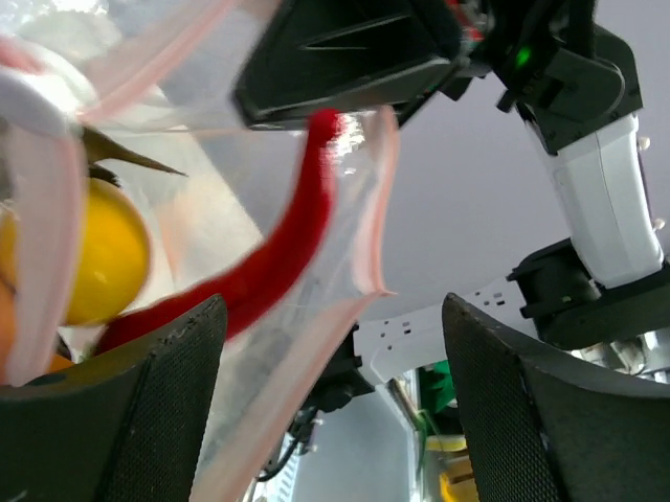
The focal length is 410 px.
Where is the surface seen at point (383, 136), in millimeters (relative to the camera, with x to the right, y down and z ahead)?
(20, -47, 171)

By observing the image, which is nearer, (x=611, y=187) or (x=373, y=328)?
(x=611, y=187)

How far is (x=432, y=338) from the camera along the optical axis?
459 millimetres

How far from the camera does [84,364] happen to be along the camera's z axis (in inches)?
3.44

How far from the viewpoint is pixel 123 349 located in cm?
9.6

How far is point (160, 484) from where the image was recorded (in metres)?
0.09

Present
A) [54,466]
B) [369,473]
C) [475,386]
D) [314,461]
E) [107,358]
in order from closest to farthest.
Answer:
[54,466], [107,358], [475,386], [314,461], [369,473]

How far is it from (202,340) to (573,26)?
0.25 meters

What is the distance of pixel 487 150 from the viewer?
646 mm

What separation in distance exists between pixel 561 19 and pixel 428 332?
32.4 cm

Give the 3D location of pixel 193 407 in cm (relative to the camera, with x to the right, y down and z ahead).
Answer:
(-4.0, 4.5, 11.4)

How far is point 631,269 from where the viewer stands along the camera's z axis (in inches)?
14.29

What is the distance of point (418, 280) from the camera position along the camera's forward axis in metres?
0.80

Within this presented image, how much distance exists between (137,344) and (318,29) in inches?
4.64

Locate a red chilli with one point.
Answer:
(293, 241)

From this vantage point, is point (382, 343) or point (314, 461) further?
point (314, 461)

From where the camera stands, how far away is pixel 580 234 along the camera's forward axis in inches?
13.99

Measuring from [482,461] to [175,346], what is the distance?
0.09 m
